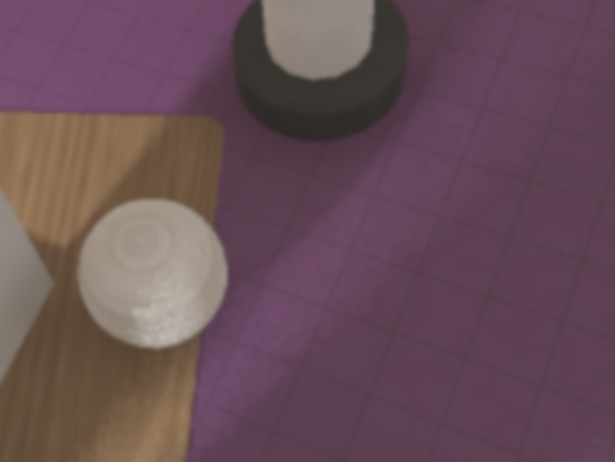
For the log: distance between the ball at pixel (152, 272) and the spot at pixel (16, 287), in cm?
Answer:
I'd say 7.8 centimetres.
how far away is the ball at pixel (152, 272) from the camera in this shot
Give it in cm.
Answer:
Close to 45.1 centimetres.
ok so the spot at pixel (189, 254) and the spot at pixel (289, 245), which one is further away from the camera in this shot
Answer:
Looks like the spot at pixel (289, 245).
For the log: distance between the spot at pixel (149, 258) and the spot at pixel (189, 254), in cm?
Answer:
It's about 1.9 centimetres.
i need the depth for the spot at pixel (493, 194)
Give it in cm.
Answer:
54.5 centimetres from the camera.
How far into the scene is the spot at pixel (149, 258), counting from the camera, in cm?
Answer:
Around 45.1 centimetres.
